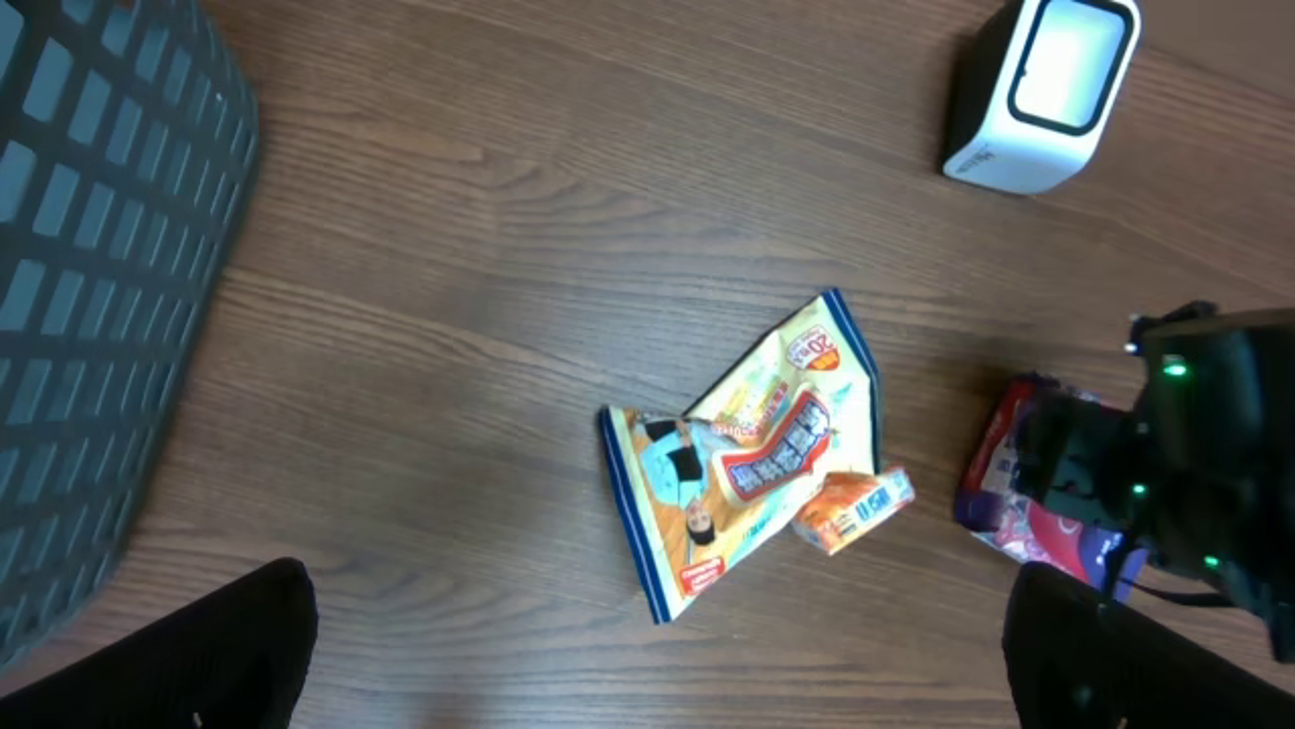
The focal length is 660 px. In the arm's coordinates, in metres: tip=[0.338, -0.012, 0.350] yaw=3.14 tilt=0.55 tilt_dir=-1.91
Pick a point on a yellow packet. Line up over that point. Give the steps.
Yellow packet: at (717, 468)
Spot straight below the gripper: (545, 444)
Error right in the picture ≈ 0.107 m
Error up in the picture ≈ -0.013 m
Picture right, in the arm's axes = (cos(yaw), sin(yaw)) = (cos(3.14), sin(3.14)) = (-1.000, 0.002)
Picture up, in the arm's axes = (-sin(yaw), cos(yaw)) = (-0.002, -1.000)
Move = error right × picture right + error up × picture up = 0.107 × (-1.000, 0.002) + (-0.013) × (-0.002, -1.000) = (-0.107, 0.013) m
Goal = tip + move = (0.338, -0.012) + (-0.107, 0.013) = (0.231, 0.001) m
Distance to move = √((-0.107)² + 0.013²) = 0.108 m
Lined up before the move (within 0.02 m)? 0.108 ≥ 0.02, so no
